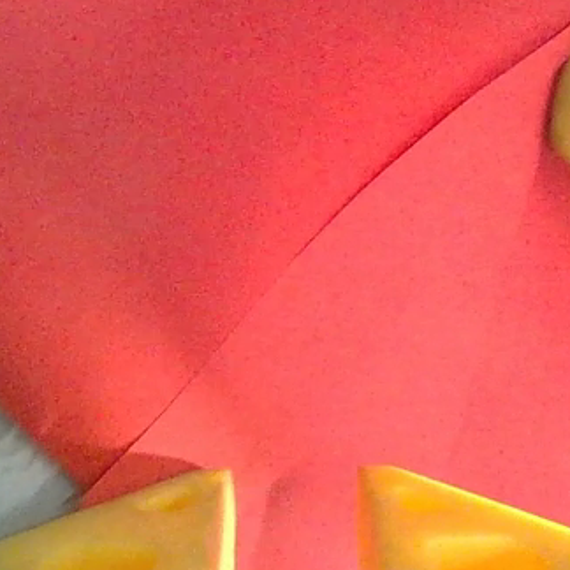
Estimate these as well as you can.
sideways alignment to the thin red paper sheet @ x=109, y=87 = 0.7 in left
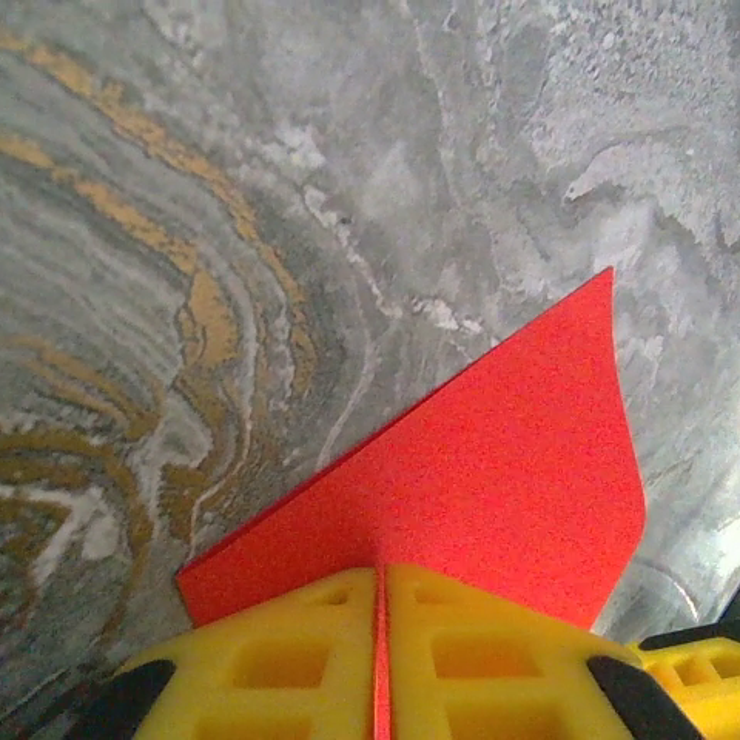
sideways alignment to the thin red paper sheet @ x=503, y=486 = 0.9 in right
